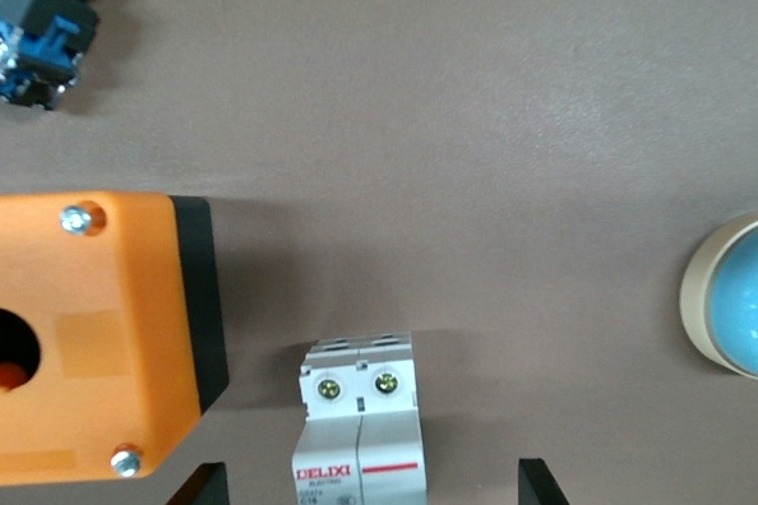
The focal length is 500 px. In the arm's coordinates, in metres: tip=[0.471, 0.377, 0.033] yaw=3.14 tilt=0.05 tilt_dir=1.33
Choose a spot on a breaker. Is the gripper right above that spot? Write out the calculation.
Breaker: at (365, 475)
Spot straight below the gripper: (373, 469)
Gap right in the image ≈ 0.000 m
Gap up in the image ≈ 0.015 m
Image right, in the arm's axes = (cos(yaw), sin(yaw)) = (cos(3.14), sin(3.14)) = (-1.000, 0.002)
Image up, in the arm's axes = (-sin(yaw), cos(yaw)) = (-0.002, -1.000)
Move = gap right · image right + gap up · image up = 0.000 · (-1.000, 0.002) + 0.015 · (-0.002, -1.000) = (0.000, -0.015) m
New position = tip + move = (0.471, 0.377) + (0.000, -0.015) = (0.471, 0.362) m
Distance to move = √(0.000² + (-0.015)²) = 0.015 m
Lined up (within 0.02 m)? 0.015 < 0.02, so yes
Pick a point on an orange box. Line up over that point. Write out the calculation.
Orange box: at (91, 341)
Spot straight below the gripper: (373, 469)
Gap right in the image ≈ -0.069 m
Gap up in the image ≈ 0.054 m
Image right, in the arm's axes = (cos(yaw), sin(yaw)) = (cos(3.14), sin(3.14)) = (-1.000, 0.002)
Image up, in the arm's axes = (-sin(yaw), cos(yaw)) = (-0.002, -1.000)
Move = gap right · image right + gap up · image up = -0.069 · (-1.000, 0.002) + 0.054 · (-0.002, -1.000) = (0.069, -0.054) m
New position = tip + move = (0.471, 0.377) + (0.069, -0.054) = (0.540, 0.323) m
Distance to move = √(0.069² + (-0.054)²) = 0.088 m
Lined up to begin with (within 0.02 m)? 0.088 ≥ 0.02, so no
